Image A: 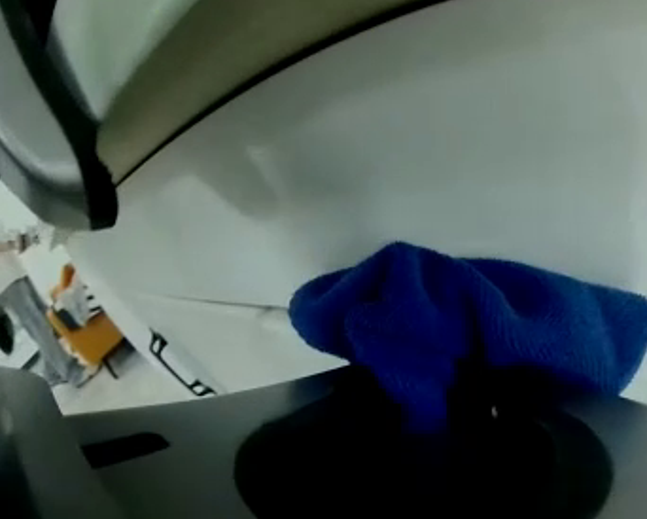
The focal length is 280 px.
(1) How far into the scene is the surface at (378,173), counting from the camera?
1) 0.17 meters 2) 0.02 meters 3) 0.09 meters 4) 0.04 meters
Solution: 3
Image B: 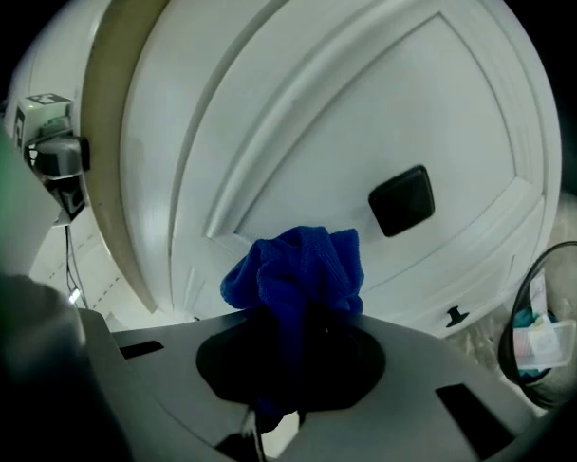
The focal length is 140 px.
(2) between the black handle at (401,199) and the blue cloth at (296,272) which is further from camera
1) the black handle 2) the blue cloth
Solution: 2
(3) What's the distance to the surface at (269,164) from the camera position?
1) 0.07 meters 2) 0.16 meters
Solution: 1
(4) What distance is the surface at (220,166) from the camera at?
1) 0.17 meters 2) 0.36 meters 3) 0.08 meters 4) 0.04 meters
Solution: 3
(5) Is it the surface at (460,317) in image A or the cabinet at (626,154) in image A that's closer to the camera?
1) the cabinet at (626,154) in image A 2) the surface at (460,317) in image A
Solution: 1
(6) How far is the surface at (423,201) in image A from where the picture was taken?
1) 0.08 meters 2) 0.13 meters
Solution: 1
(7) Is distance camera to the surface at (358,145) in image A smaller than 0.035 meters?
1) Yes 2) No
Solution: 2
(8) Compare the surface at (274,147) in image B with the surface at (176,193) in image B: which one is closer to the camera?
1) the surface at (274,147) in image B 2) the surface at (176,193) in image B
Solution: 1
